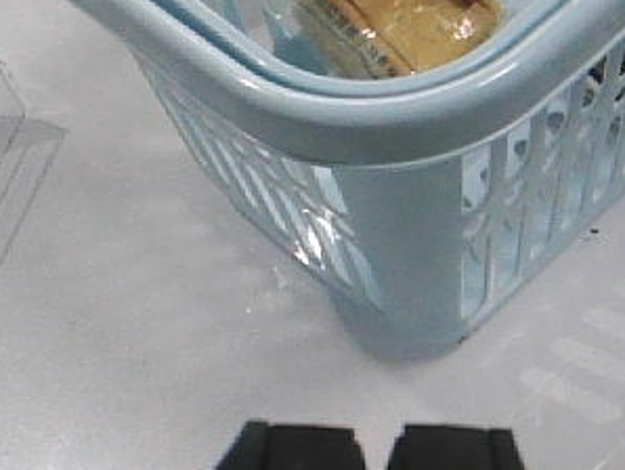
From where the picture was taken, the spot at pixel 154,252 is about 48 cm away.
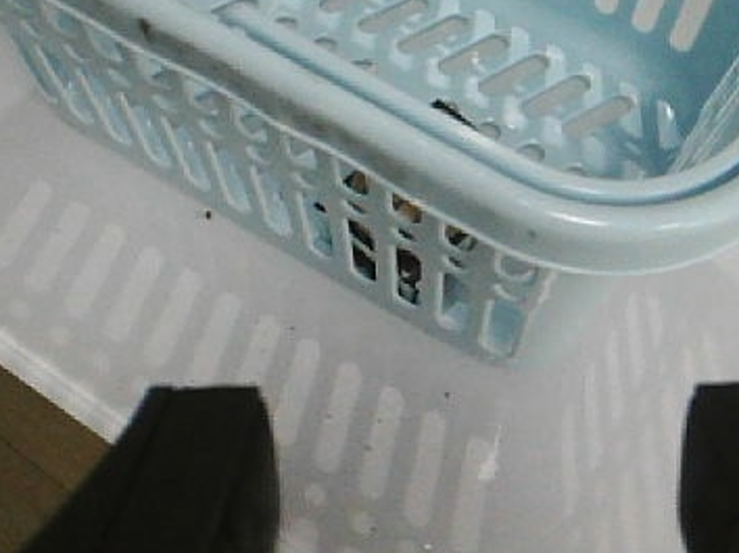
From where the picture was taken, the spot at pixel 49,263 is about 43 cm away.
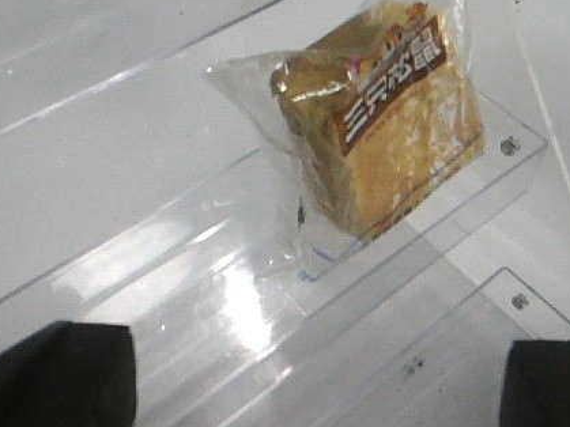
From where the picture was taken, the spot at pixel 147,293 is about 39 cm away.
